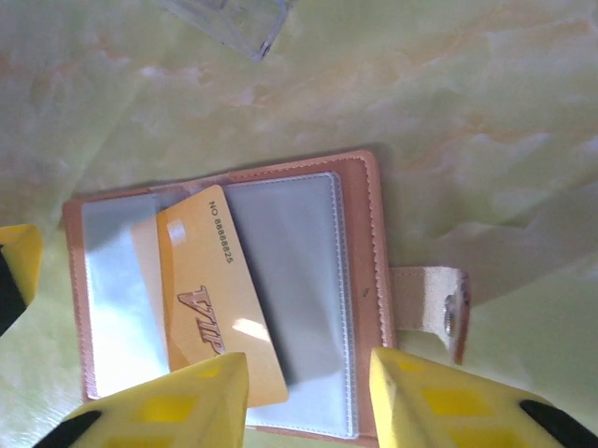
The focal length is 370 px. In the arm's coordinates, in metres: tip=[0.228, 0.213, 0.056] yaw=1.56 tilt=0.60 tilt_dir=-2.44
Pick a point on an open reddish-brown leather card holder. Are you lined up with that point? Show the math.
Open reddish-brown leather card holder: pixel (308, 271)
Going straight down, the gripper lands at: (352, 328)
Gap right in the image ≈ -0.015 m
Gap up in the image ≈ 0.020 m
Image right, in the arm's axes = (cos(yaw), sin(yaw)) = (cos(1.56), sin(1.56)) = (0.011, 1.000)
Image up, in the arm's axes = (-sin(yaw), cos(yaw)) = (-1.000, 0.011)
Move = gap right · image right + gap up · image up = -0.015 · (0.011, 1.000) + 0.020 · (-1.000, 0.011) = (-0.020, -0.015) m
Target = tip + move = (0.228, 0.213) + (-0.020, -0.015) = (0.208, 0.198) m
Length of the move = √((-0.020)² + (-0.015)²) = 0.025 m
Lined up (within 0.02 m)? 0.025 ≥ 0.02, so no
